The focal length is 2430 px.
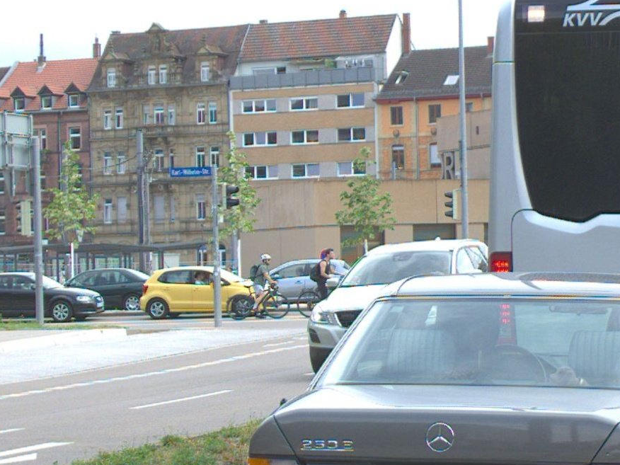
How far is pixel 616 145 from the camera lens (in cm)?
1437

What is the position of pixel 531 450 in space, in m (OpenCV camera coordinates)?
(0.75, 0.73, 8.18)

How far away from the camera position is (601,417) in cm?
822

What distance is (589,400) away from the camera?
8.57 meters

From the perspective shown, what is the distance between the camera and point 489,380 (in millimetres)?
10295

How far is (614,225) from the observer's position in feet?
46.9

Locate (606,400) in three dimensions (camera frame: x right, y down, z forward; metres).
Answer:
(1.05, 0.59, 8.57)

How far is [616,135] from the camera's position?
1426cm

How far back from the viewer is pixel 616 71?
14.4 m

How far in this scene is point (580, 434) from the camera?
321 inches

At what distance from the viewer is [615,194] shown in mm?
14361

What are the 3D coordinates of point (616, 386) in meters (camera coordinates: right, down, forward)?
(1.16, 0.58, 9.13)

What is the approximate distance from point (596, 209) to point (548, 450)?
20.8 feet

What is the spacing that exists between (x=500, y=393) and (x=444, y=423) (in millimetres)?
766
